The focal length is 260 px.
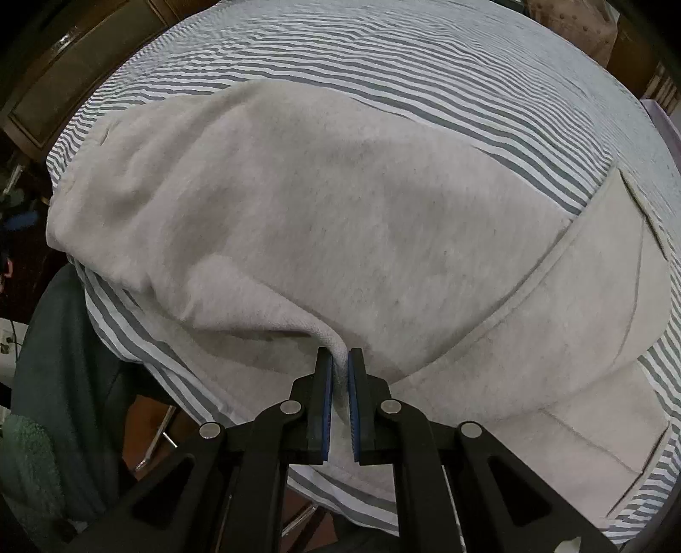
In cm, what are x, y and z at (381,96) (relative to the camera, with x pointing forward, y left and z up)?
(19.7, -4.2, 18.2)

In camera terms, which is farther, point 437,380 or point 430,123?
point 430,123

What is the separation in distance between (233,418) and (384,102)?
0.942ft

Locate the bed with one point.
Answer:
[383, 51]

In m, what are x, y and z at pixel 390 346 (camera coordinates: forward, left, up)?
(0.147, -0.031, -0.033)

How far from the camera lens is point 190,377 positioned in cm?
16.2

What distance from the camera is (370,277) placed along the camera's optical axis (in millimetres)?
157

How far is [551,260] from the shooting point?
5.78 inches

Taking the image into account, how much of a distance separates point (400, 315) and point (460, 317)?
38 millimetres

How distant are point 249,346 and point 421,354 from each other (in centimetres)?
10.5

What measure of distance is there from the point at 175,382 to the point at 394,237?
0.194 m

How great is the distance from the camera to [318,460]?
0.065 m

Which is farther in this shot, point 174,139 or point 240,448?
point 174,139

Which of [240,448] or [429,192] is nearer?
[240,448]

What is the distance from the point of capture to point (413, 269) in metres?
0.156

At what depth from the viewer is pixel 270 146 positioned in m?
0.157

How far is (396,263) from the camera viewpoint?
15.7 centimetres

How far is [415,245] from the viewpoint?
158 mm
